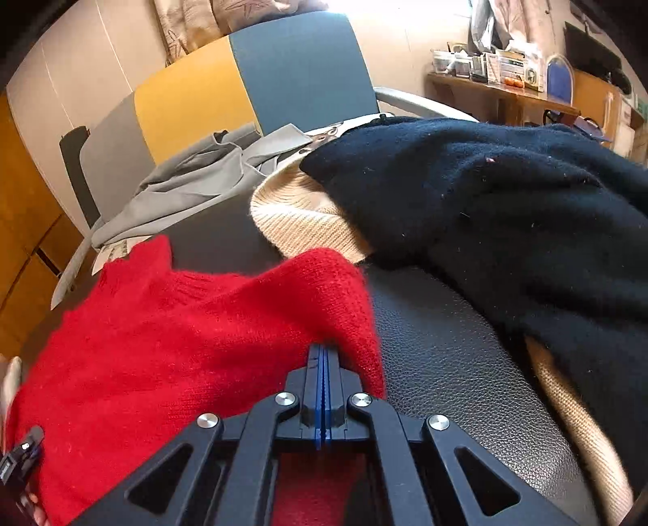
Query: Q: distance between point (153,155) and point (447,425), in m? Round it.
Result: Estimated: 0.91 meters.
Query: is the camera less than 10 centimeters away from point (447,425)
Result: yep
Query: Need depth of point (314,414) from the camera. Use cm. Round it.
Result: Roughly 7 centimeters from the viewpoint.
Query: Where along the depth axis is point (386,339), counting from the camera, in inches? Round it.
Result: Looks like 5 inches.
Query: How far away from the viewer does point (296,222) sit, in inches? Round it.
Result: That's 7 inches.
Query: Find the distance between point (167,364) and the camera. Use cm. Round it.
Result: 13 centimeters or so.
